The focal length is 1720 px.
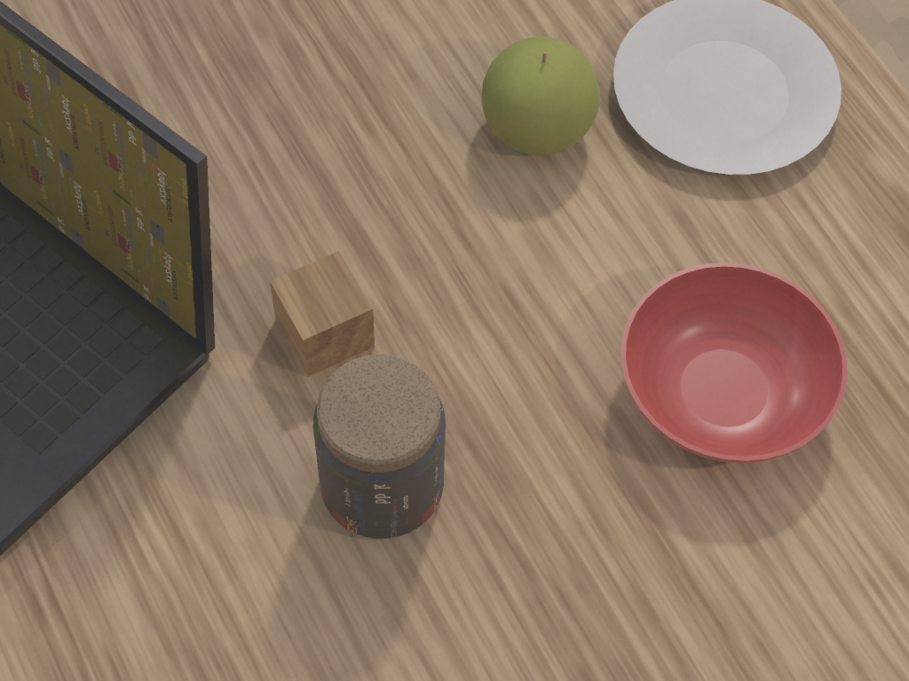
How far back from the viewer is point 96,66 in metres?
1.270

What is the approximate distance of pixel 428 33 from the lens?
1.291 metres

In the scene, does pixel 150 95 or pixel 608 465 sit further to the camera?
pixel 150 95

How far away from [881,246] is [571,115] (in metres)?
0.237

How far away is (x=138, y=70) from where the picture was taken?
4.162 ft

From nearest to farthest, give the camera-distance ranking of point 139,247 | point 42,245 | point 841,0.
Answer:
point 139,247
point 42,245
point 841,0

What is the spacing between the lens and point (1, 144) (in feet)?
3.773

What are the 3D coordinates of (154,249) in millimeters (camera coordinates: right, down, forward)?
(-189, -58, 1090)

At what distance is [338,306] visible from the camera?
111.5cm

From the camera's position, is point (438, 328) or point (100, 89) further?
point (438, 328)

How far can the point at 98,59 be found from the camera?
4.176ft

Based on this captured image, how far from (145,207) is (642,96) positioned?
0.390 meters

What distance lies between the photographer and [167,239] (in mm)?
1069

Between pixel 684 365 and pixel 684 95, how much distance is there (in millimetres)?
226

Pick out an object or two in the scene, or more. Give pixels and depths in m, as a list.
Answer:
- plate [727,84]: 1.267 m
- bowl [733,363]: 1.152 m

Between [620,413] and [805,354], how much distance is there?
0.129 metres

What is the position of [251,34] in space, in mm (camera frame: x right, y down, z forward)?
(-151, -229, 1287)

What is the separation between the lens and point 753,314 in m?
1.157
